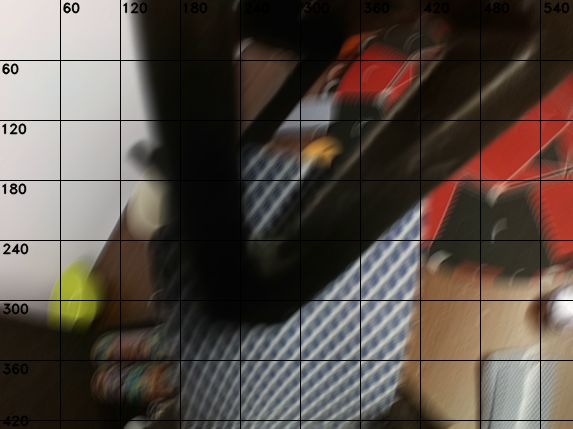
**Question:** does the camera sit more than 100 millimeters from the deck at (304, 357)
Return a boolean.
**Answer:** False

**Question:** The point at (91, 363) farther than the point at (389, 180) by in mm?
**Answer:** 279 millimeters.

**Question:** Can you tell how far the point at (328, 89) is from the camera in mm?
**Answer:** 428 millimeters.

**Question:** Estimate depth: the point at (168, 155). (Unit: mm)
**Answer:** 31 millimeters.

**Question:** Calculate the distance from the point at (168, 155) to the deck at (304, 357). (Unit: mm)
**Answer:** 51 millimeters.

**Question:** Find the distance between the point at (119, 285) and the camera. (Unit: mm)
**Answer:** 409 millimeters.

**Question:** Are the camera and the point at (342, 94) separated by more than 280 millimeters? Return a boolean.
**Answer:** True

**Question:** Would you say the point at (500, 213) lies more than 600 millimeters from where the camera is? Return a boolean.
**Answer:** False

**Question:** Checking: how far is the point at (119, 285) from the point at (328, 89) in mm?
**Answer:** 444 millimeters.

